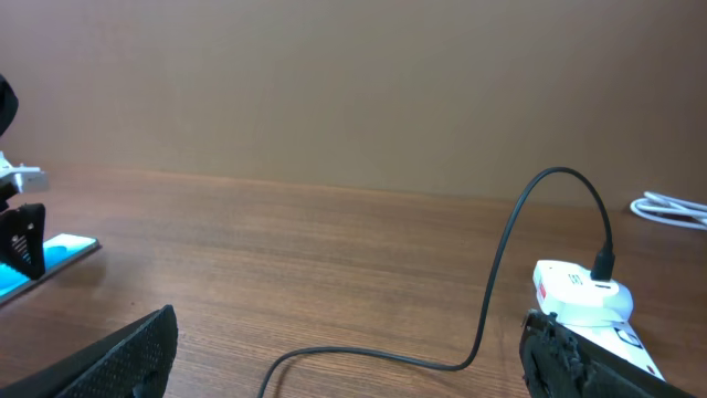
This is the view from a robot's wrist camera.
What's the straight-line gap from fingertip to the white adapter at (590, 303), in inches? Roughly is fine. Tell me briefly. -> The distance separating the white adapter at (590, 303) from the fingertips is 12 in.
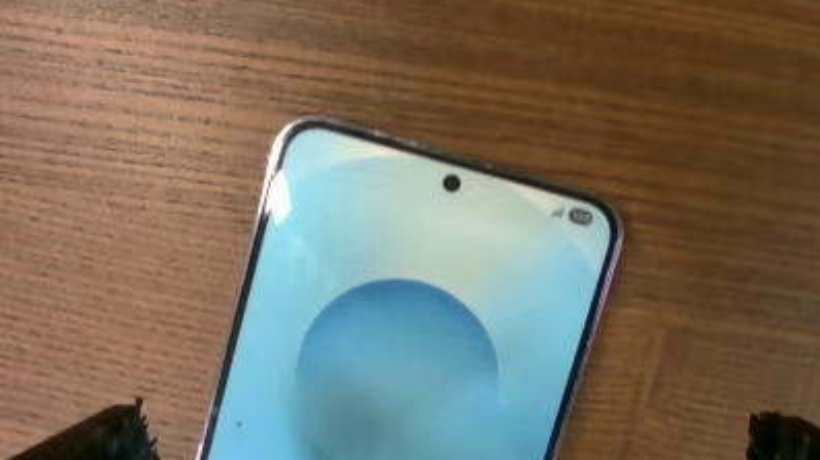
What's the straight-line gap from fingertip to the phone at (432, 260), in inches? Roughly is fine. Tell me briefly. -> The distance separating the phone at (432, 260) from the fingertips is 2 in.
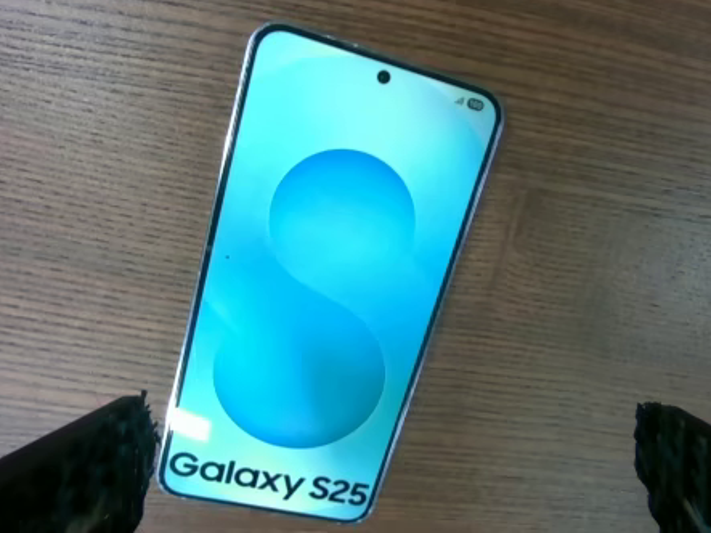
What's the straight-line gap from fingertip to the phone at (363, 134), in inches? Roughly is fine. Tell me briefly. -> The distance separating the phone at (363, 134) from the fingertips is 3 in.
